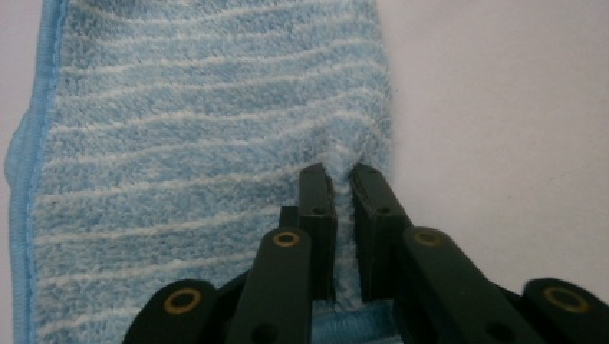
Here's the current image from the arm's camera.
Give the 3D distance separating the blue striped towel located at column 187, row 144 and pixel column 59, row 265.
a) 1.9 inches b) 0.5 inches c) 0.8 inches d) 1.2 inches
a

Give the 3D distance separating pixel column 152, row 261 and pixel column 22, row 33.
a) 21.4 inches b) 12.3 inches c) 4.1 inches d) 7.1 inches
d

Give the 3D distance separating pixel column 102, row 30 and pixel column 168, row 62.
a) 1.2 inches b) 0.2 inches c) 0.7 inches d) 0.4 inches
a

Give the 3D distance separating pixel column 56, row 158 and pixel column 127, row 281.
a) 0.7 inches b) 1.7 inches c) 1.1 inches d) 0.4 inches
b

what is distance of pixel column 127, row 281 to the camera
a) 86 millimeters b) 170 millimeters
a

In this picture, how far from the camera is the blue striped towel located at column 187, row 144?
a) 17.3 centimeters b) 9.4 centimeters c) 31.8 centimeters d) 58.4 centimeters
b

